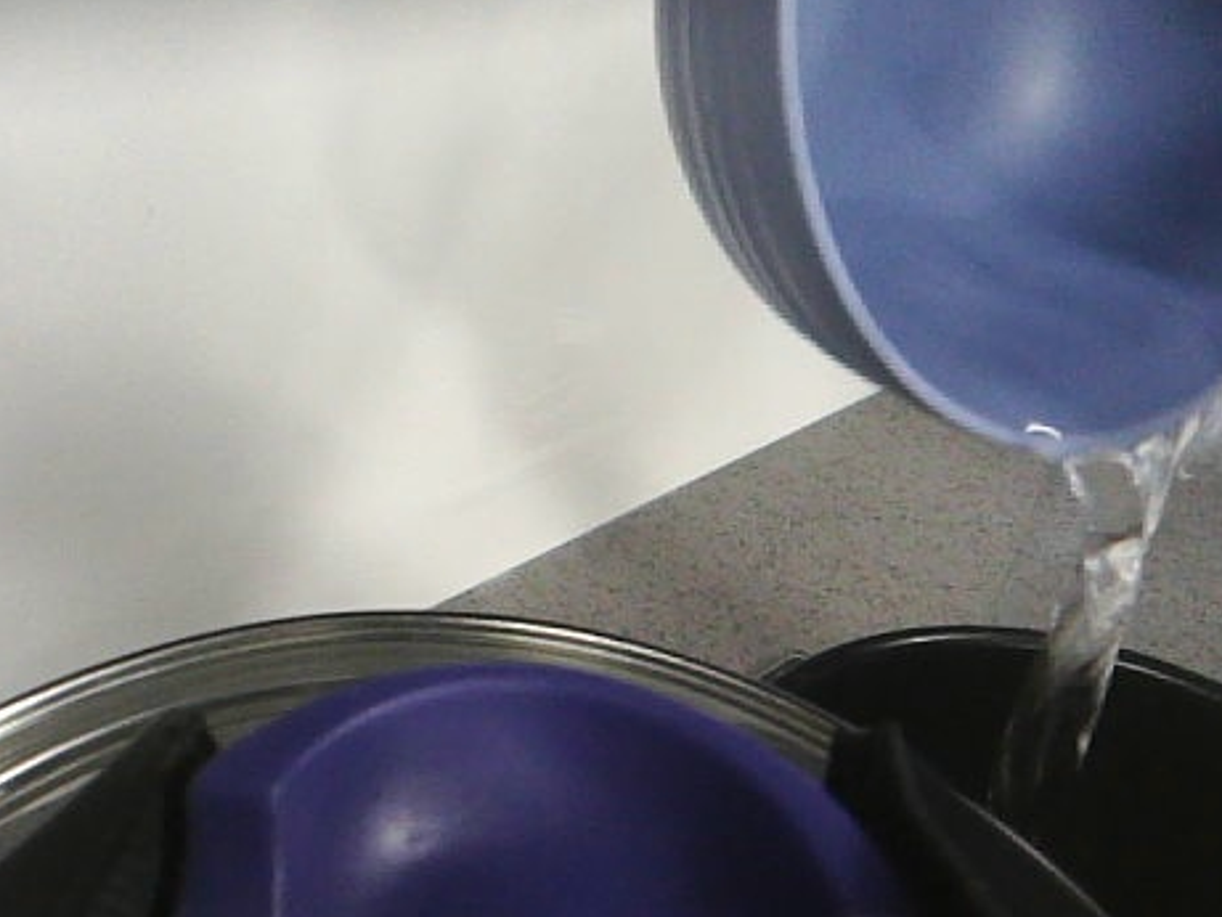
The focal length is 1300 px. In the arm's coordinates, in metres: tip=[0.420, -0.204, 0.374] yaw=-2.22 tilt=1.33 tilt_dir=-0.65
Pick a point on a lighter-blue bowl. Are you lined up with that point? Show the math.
Lighter-blue bowl: pixel (1029, 125)
Where the gripper would land if lowered straight down: (521, 813)
Gap right in the picture ≈ 0.097 m
Gap up in the picture ≈ 0.167 m
Picture right, in the arm's axes = (cos(yaw), sin(yaw)) = (cos(-2.22), sin(-2.22)) = (-0.605, -0.797)
Picture up, in the arm's axes = (-sin(yaw), cos(yaw)) = (0.797, -0.605)
Move = gap right × picture right + gap up × picture up = 0.097 × (-0.605, -0.797) + 0.167 × (0.797, -0.605) = (0.074, -0.178) m
New position = tip + move = (0.420, -0.204) + (0.074, -0.178) = (0.494, -0.382) m
Length of the move = √(0.074² + (-0.178)²) = 0.193 m
Lined up (within 0.02 m)? 0.193 ≥ 0.02, so no
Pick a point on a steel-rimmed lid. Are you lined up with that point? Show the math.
Steel-rimmed lid: pixel (210, 690)
Where the gripper would land if lowered straight down: (521, 813)
Gap right in the picture ≈ -0.038 m
Gap up in the picture ≈ 0.044 m
Picture right, in the arm's axes = (cos(yaw), sin(yaw)) = (cos(-2.22), sin(-2.22)) = (-0.605, -0.797)
Picture up, in the arm's axes = (-sin(yaw), cos(yaw)) = (0.797, -0.605)
Move = gap right × picture right + gap up × picture up = -0.038 × (-0.605, -0.797) + 0.044 × (0.797, -0.605) = (0.058, 0.004) m
New position = tip + move = (0.420, -0.204) + (0.058, 0.004) = (0.478, -0.200) m
Length of the move = √(0.058² + 0.004²) = 0.058 m
Lined up (within 0.02 m)? 0.058 ≥ 0.02, so no
